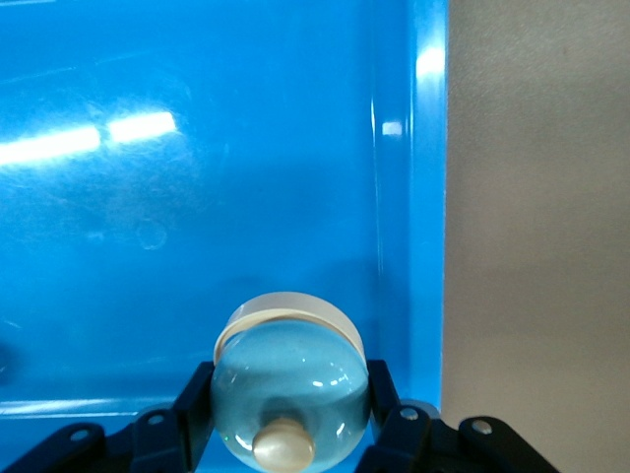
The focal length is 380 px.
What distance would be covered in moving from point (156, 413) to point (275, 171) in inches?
4.36

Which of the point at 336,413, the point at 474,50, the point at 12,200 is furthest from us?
the point at 12,200

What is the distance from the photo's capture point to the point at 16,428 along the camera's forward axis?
0.225 meters

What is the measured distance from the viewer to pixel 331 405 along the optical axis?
0.399ft

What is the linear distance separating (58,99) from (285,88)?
0.354ft

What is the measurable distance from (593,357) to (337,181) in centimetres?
16.8

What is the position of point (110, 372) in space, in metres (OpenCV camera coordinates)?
(-0.119, 0.078, 0.218)

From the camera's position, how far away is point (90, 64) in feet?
0.565

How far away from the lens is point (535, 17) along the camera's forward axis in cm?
16.2

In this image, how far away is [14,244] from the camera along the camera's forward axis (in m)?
0.199

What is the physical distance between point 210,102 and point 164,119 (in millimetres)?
23

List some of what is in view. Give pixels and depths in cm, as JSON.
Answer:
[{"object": "smooth pale-blue domed bell", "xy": [288, 388], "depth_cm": 12.1}]

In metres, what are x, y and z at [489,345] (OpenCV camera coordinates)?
(0.093, 0.058, 0.205)

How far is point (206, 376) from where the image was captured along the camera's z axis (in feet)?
0.464

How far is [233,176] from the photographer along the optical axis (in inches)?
7.16

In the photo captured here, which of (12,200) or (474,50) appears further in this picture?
(12,200)

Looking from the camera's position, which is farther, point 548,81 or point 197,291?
point 197,291

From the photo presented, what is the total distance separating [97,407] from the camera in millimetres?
225
